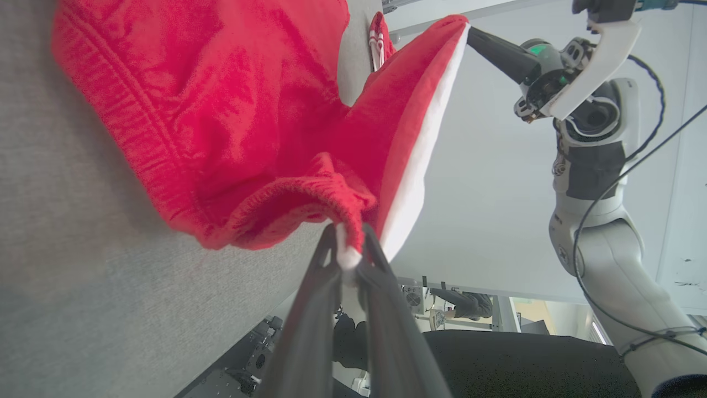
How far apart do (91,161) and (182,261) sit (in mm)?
77

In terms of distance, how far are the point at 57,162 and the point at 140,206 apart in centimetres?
4.1

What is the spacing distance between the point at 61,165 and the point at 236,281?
132mm

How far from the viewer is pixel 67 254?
11.4 cm

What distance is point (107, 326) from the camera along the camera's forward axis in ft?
0.437

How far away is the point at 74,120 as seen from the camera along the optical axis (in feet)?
0.366

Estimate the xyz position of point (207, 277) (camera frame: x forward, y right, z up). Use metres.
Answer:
(0.193, -0.105, -0.049)

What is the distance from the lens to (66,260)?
113mm

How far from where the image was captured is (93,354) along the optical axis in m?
0.128

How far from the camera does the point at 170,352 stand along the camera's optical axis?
0.560 feet

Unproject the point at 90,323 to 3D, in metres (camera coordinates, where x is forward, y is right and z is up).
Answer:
(0.125, -0.128, -0.055)

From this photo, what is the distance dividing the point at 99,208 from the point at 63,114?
43mm

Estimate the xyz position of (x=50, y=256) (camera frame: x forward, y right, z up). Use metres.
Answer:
(0.108, -0.128, -0.020)

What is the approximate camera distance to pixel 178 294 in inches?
6.78

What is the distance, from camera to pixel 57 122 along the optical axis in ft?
0.349

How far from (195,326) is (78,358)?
6.8 centimetres

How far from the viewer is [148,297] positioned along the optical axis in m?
0.154
